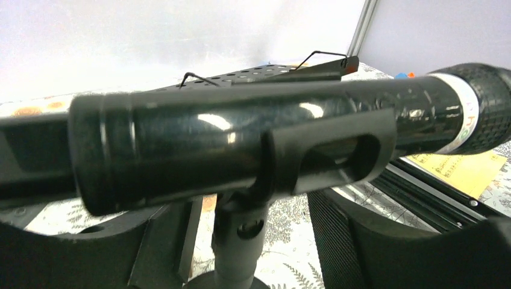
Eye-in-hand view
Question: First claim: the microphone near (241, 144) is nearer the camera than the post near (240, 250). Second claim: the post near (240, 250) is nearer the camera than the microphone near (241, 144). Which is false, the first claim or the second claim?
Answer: the second claim

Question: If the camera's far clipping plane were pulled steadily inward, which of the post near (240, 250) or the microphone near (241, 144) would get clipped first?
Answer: the post

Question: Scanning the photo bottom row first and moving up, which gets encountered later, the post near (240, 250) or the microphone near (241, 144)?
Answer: the microphone

